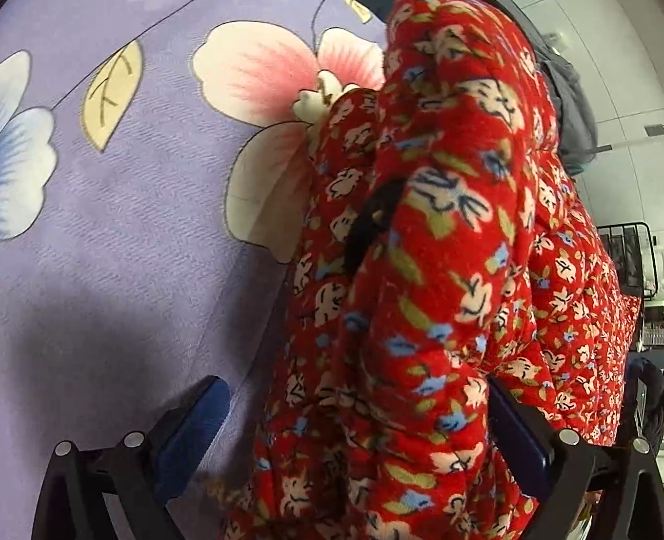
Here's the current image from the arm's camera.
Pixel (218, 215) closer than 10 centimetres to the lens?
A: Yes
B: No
B
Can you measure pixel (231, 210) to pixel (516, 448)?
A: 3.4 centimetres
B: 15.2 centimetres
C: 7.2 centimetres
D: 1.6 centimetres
B
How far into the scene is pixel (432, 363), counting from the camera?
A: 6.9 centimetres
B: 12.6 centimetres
A
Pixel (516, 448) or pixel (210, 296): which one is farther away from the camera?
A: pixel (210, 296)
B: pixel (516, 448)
A
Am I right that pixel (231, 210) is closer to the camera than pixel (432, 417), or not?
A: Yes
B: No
B
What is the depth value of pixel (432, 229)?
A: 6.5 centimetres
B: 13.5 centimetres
A
